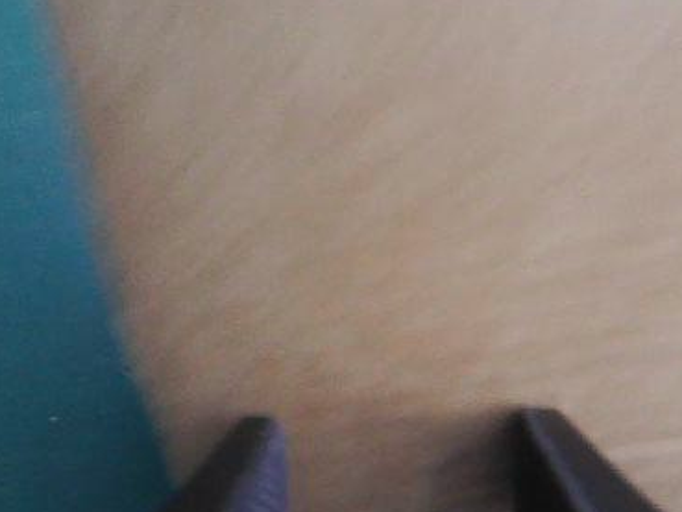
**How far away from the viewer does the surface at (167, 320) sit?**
0.114 m.

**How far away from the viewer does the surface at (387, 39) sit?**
0.102 m.

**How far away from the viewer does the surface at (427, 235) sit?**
0.111 m.

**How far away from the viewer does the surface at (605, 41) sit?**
0.103 m.

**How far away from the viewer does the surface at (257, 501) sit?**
0.100 m.

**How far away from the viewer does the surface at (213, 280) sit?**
0.112 m.

